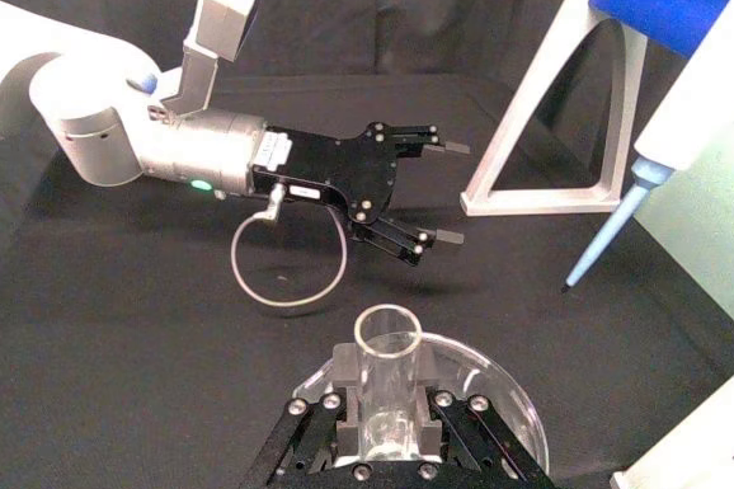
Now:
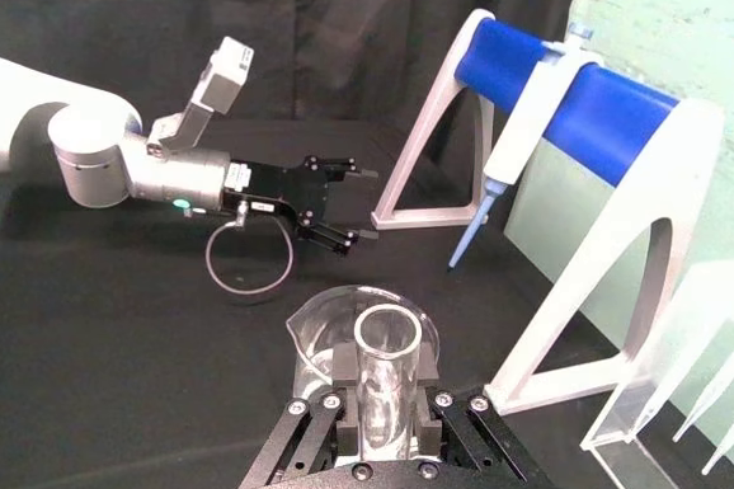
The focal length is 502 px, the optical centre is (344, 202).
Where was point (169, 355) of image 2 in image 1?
[179, 380]
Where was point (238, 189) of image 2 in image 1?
[271, 168]
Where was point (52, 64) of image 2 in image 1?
[107, 14]
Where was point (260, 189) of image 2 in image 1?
[302, 169]
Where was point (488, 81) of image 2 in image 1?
[643, 6]
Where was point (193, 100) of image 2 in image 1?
[188, 42]
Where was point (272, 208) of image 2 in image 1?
[317, 195]
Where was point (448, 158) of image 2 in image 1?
[571, 120]
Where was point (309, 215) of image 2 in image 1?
[366, 206]
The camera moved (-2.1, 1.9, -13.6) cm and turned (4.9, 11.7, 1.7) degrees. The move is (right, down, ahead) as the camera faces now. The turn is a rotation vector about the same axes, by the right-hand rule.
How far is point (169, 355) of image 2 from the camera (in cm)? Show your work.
Same point in image 1: (179, 380)
Lens distortion: small
Corrected for the turn = (179, 380) rotated by (-4.9, -11.7, -1.7) degrees = (53, 458)
Shift in x = 53 - 169 = -116 px
Pixels from centre = 53 - 344 = -291 px
Depth = (focal length × move right - pixels from centre × move ahead) / shift = (502 × (-2.1) - (-291) × (-13.6)) / (-116) = (-1054.2 - 3957.6) / (-116) = -5011.8 / (-116) = 43.2 cm
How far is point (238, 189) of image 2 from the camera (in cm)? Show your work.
Same point in image 1: (271, 168)
Lens distortion: small
Corrected for the turn = (271, 168) rotated by (-4.9, -11.7, -1.7) degrees = (161, 214)
Shift in x = 161 - 238 = -77 px
Pixels from centre = 161 - 344 = -183 px
Depth = (focal length × move right - pixels from centre × move ahead) / shift = (502 × (-2.1) - (-183) × (-13.6)) / (-77) = (-1054.2 - 2488.8) / (-77) = -3543 / (-77) = 46.0 cm
